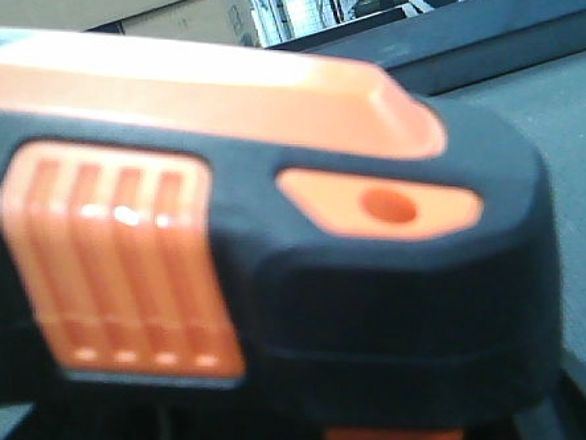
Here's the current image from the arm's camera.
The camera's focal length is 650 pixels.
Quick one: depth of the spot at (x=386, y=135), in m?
approx. 0.073 metres
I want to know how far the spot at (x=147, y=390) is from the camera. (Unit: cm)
approx. 7.1 centimetres
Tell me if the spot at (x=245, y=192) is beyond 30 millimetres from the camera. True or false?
true
